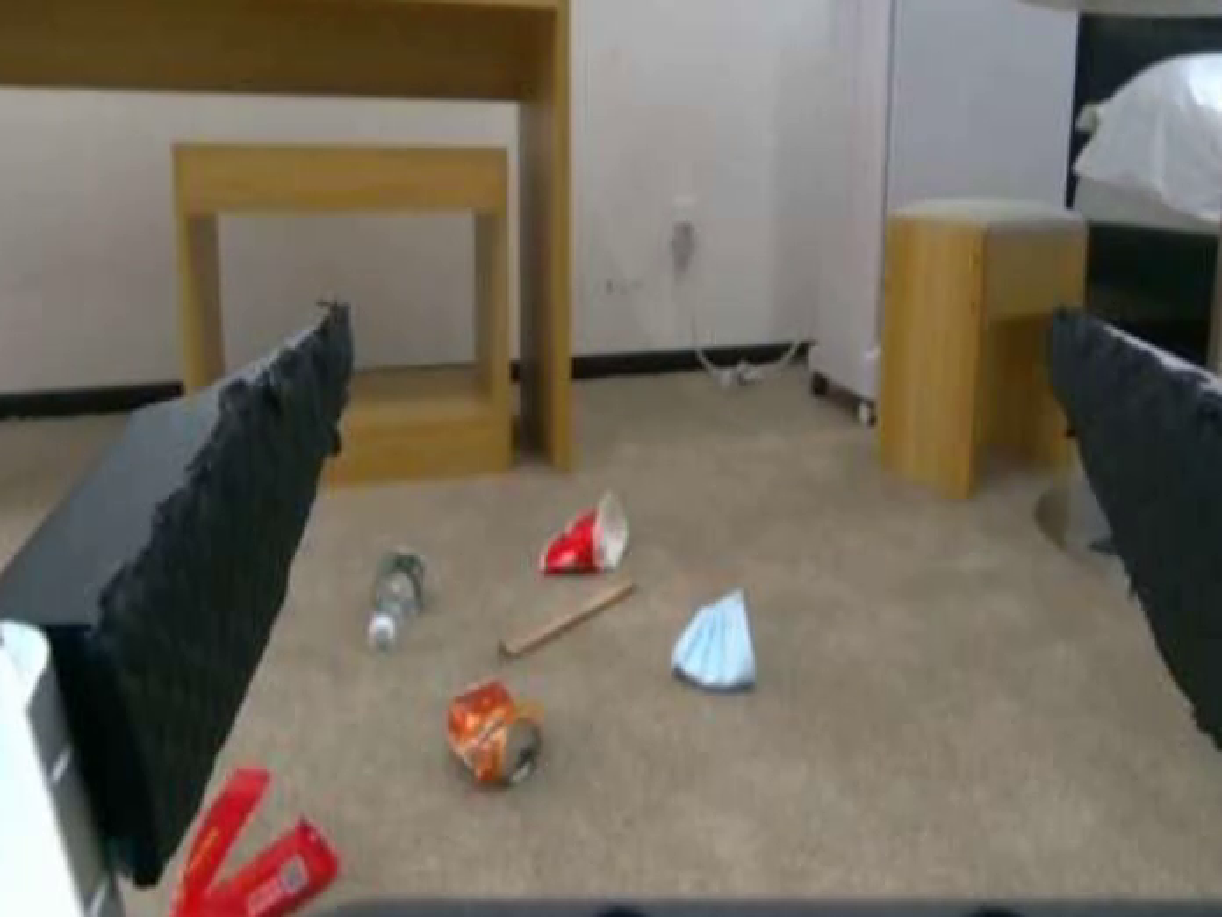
What width must the gripper clear to close on the mask?
Answer: 9.5cm
What is the depth value of the orange packet?
Answer: 83.8cm
